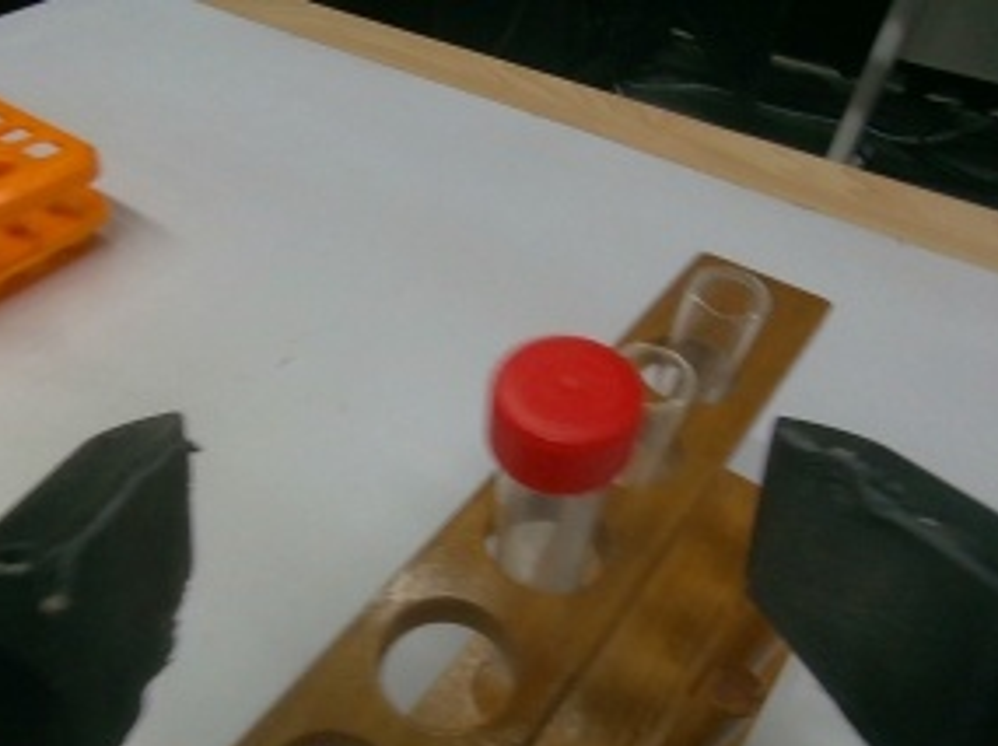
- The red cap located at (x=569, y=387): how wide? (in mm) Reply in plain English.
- Just about 20 mm.
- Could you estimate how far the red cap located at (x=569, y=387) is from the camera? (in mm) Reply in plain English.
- 103 mm, roughly.
